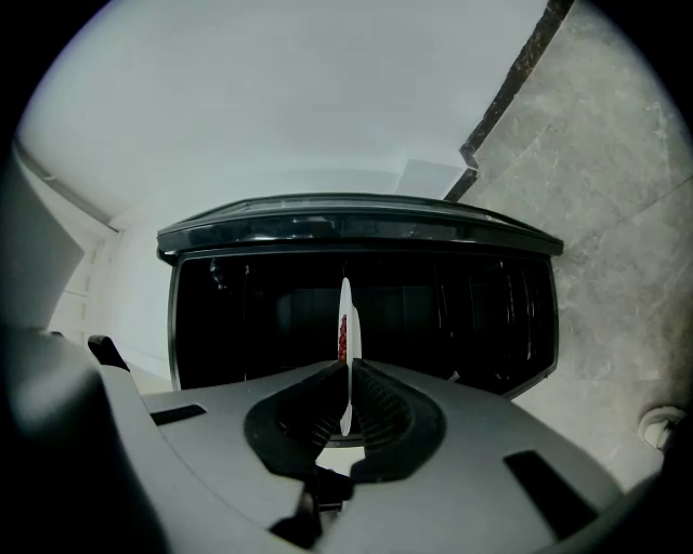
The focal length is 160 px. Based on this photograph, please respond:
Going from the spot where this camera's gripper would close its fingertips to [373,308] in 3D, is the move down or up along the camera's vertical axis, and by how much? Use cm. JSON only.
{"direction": "down", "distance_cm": 6.0}

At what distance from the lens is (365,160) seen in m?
0.688

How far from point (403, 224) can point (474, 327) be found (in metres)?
0.460

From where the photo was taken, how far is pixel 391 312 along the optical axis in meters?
0.551

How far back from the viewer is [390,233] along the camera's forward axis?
0.247 m

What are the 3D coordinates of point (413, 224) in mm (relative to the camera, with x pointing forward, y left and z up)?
(240, -102, 81)

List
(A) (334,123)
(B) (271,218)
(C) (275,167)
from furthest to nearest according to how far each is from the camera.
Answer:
(C) (275,167) > (A) (334,123) > (B) (271,218)

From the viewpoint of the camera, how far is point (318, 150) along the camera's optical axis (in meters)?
0.634

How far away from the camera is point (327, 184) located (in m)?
0.805

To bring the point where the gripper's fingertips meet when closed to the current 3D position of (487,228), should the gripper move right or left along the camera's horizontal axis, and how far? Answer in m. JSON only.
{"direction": "right", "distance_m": 0.275}

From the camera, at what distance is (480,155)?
578 millimetres

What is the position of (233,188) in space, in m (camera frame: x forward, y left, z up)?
(0.744, 0.642, 0.490)

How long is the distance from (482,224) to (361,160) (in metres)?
0.663

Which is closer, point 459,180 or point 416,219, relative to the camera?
point 416,219

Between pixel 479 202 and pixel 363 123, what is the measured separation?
683 mm

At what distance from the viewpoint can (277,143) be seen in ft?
1.881

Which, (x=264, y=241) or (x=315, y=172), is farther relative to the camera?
(x=315, y=172)

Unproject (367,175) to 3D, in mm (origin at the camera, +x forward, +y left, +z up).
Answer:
(767, -102, 520)

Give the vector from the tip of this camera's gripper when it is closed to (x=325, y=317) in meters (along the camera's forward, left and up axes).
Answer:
(0.424, 0.068, -0.085)

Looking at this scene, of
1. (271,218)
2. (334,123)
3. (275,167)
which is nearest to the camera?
(271,218)

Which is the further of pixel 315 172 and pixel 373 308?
pixel 315 172

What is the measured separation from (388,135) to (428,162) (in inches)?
8.83

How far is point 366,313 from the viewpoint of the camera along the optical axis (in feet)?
1.792

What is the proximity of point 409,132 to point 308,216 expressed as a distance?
0.722 metres

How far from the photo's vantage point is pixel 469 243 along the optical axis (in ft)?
0.884

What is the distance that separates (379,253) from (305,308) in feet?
1.163

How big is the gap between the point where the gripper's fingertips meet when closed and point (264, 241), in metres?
0.206
